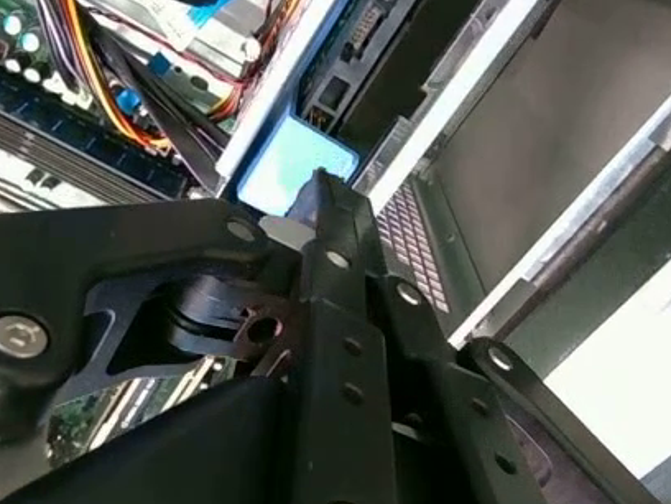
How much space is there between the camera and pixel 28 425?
0.231 ft

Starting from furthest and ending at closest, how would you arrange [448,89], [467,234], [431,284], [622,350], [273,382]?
1. [622,350]
2. [467,234]
3. [431,284]
4. [448,89]
5. [273,382]

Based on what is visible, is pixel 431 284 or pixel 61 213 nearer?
pixel 61 213

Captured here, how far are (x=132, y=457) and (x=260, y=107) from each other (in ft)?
0.385

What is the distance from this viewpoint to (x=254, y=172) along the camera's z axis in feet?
0.556

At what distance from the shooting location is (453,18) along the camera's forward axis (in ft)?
0.510

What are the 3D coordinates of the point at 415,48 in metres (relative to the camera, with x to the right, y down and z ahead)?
(0.019, -0.049, 0.158)

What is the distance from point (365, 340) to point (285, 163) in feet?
0.259

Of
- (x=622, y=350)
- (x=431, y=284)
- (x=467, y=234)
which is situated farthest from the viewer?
(x=622, y=350)

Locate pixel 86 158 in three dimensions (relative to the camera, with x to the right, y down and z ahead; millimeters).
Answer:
(-117, -44, 297)

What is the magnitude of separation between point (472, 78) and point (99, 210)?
99mm

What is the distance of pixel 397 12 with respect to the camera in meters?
0.154

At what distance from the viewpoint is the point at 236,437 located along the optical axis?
79 mm

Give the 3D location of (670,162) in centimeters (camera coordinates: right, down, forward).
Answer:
(7.6, -2.0, 15.4)

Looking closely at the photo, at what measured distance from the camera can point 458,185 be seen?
29.0 centimetres

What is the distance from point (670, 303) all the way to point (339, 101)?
30.3cm

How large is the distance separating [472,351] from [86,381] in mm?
69

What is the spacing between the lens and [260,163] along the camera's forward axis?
168mm

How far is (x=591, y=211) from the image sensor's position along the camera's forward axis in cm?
16.5

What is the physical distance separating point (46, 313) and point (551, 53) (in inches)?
9.43

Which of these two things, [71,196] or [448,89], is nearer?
[448,89]

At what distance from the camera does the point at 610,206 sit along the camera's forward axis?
0.531 feet

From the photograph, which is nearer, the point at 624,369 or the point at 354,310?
the point at 354,310
